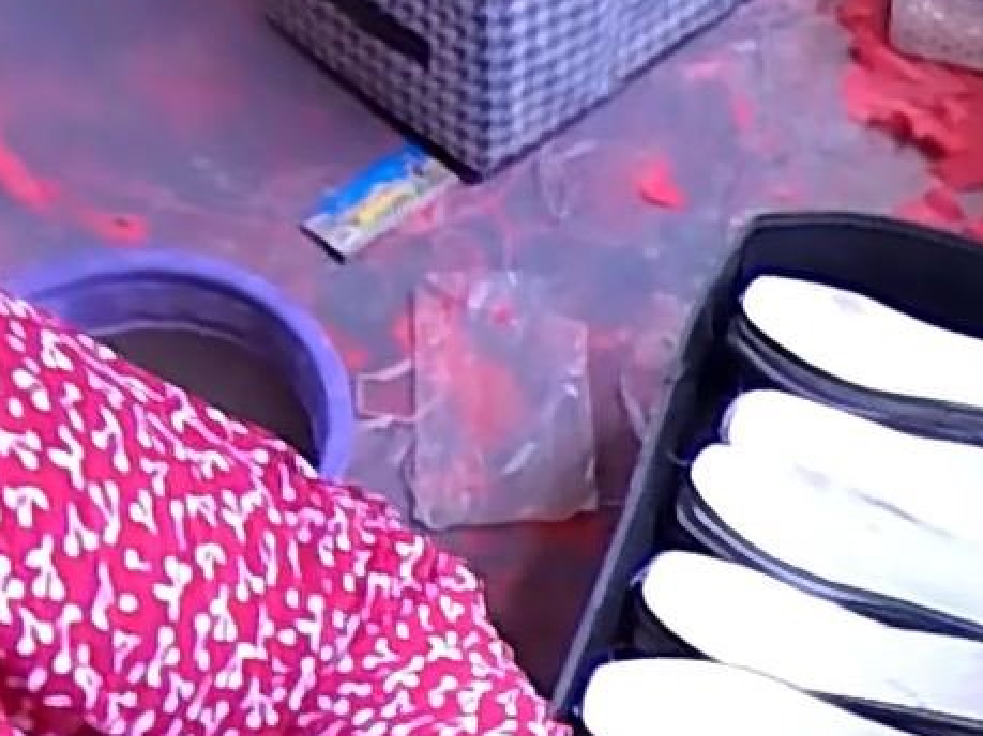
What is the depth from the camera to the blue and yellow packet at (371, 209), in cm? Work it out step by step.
Edge pixels: (316, 242), (436, 158)
True size across the line of sight ≈ 11.7 cm
Size in pixels = √((436 − 316)² + (242 − 158)²) = 146 px
Focal length ≈ 1460 px
Distance = focal length × true size ÷ size in pixels = 1460 × 11.7 ÷ 146 = 117.0 cm
